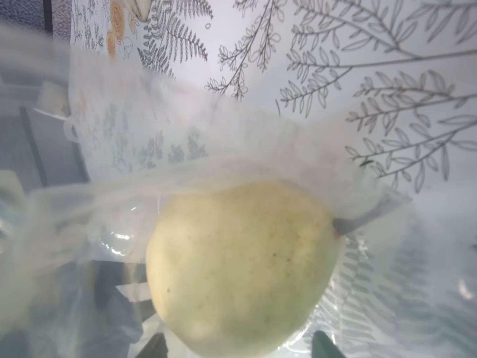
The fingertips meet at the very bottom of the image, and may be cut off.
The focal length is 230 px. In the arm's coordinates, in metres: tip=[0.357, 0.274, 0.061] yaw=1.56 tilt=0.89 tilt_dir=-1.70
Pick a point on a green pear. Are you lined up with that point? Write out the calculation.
Green pear: at (243, 248)
Spot straight below the gripper: (237, 345)
Gap right in the picture: about -0.005 m, ignoring height (the point only appears right of the landing spot because of the viewpoint)
Gap up in the picture: about 0.037 m
Picture right, in the arm's axes = (cos(yaw), sin(yaw)) = (cos(1.56), sin(1.56)) = (0.011, 1.000)
Picture up, in the arm's axes = (-sin(yaw), cos(yaw)) = (-1.000, 0.011)
Move = gap right * picture right + gap up * picture up = -0.005 * (0.011, 1.000) + 0.037 * (-1.000, 0.011) = (-0.037, -0.005) m
Goal = tip + move = (0.357, 0.274) + (-0.037, -0.005) = (0.320, 0.269) m
Distance to move = sqrt((-0.037)^2 + (-0.005)^2) = 0.037 m
Lined up (within 0.02 m)? 0.037 >= 0.02, so no
